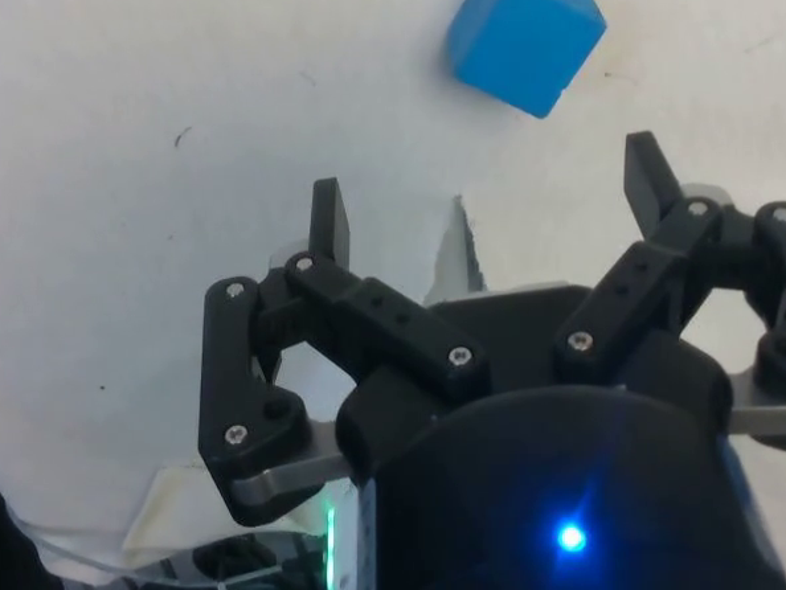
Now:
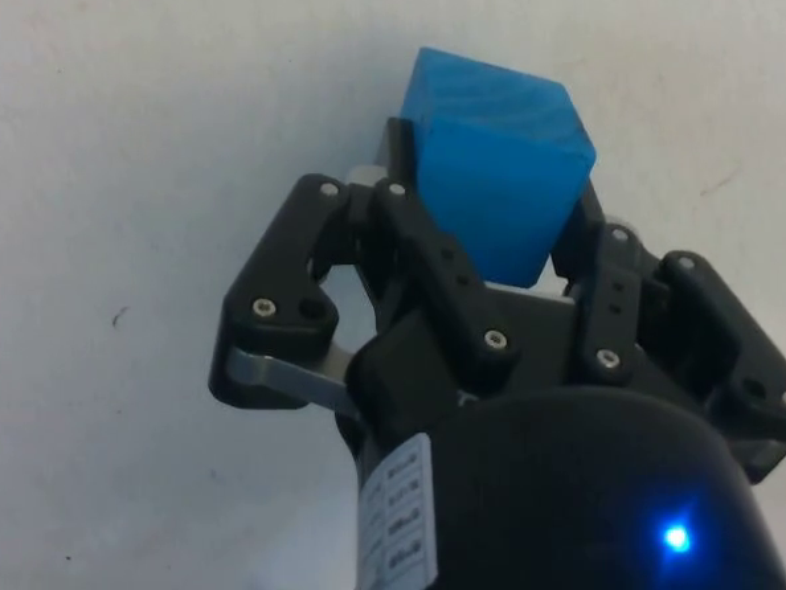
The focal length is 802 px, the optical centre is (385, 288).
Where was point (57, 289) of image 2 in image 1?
[126, 102]
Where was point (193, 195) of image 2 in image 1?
[267, 12]
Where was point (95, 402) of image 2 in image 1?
[149, 225]
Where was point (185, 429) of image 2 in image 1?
[231, 260]
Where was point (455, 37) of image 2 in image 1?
out of view
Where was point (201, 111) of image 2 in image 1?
out of view
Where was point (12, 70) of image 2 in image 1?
out of view
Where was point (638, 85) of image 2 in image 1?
out of view
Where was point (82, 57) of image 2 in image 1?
out of view
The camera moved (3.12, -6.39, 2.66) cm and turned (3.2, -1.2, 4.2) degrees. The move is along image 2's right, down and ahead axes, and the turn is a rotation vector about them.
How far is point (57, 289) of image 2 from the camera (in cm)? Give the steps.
Match in image 1: (126, 102)
Lens distortion: small
Corrected for the turn = (126, 102) rotated by (-3.2, 1.2, -4.2) degrees = (136, 168)
Shift in y = 168 - 289 = -121 px
Pixels from centre = 168 - 288 = -120 px
Depth = (focal length · move down - pixels from centre · move ahead) / shift = (802 · (-6.39) - (-120) · 2.66) / (-121) = (-5124.78 - (-319.2)) / (-121) = -4805.58 / (-121) = 39.7 cm
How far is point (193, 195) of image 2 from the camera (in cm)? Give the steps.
Match in image 1: (267, 12)
Lens distortion: small
Corrected for the turn = (267, 12) rotated by (-3.2, 1.2, -4.2) degrees = (268, 70)
Shift in y = 70 - 195 = -125 px
Pixels from centre = 70 - 288 = -218 px
Depth = (focal length · move down - pixels from centre · move ahead) / shift = (802 · (-6.39) - (-218) · 2.66) / (-125) = (-5124.78 - (-579.88)) / (-125) = -4544.9 / (-125) = 36.4 cm
